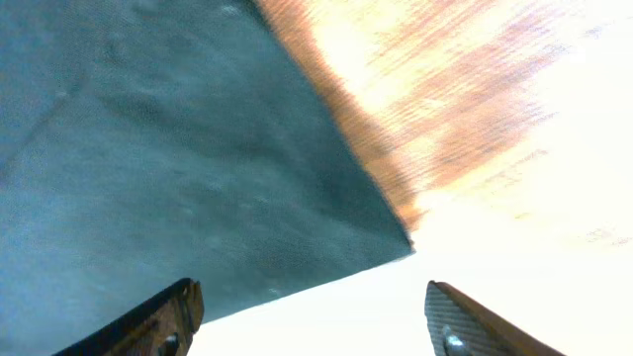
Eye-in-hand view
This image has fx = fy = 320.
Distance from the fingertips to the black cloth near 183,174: 78 mm.
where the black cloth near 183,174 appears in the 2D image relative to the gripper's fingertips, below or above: Above.
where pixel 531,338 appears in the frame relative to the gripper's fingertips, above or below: Below.
